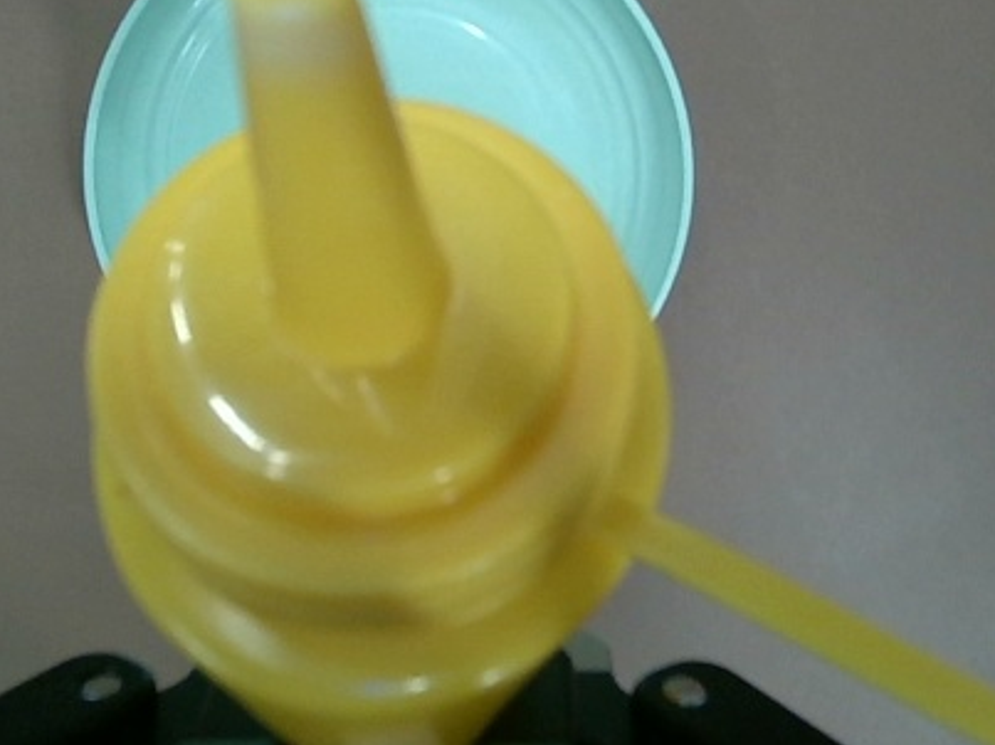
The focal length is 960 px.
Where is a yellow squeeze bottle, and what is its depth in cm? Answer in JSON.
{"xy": [381, 403], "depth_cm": 10.0}
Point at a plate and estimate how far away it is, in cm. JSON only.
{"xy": [497, 16], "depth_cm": 31.9}
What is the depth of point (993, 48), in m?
0.34
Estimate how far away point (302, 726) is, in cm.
10.4
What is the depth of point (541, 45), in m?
0.32
